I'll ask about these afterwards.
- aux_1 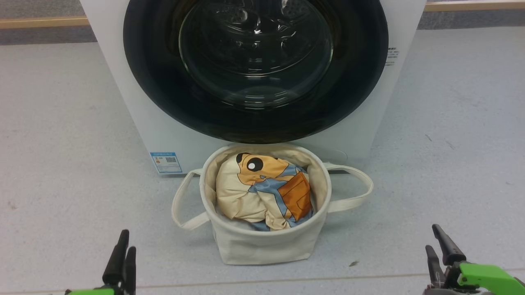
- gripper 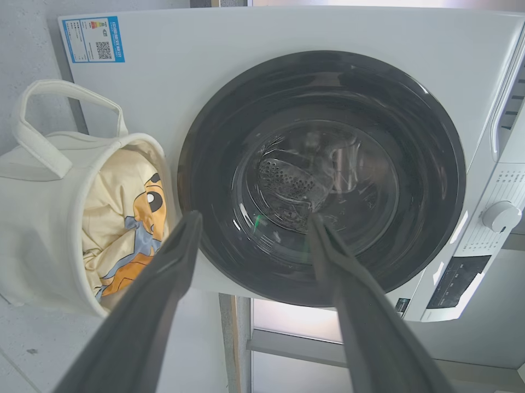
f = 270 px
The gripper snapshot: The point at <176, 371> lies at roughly 124.0 cm from the camera.
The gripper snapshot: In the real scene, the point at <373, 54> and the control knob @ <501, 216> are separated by 36.0 cm, point to point.
